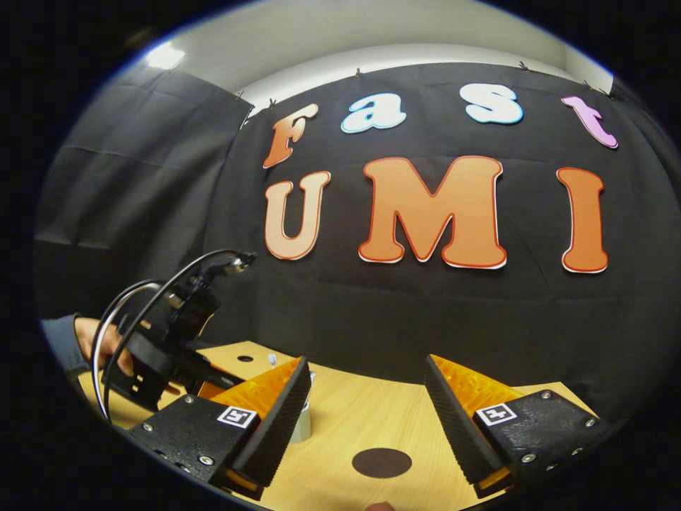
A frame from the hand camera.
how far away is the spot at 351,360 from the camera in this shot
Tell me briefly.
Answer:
The estimated depth of the spot at 351,360 from the camera is 56.2cm.
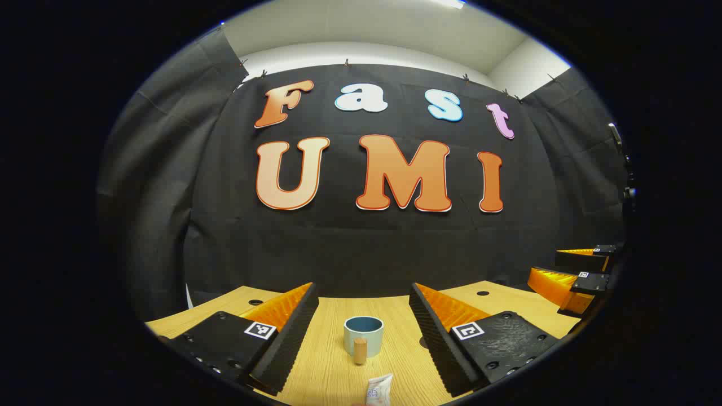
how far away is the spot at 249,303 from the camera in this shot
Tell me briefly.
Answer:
The estimated depth of the spot at 249,303 from the camera is 46.5cm.
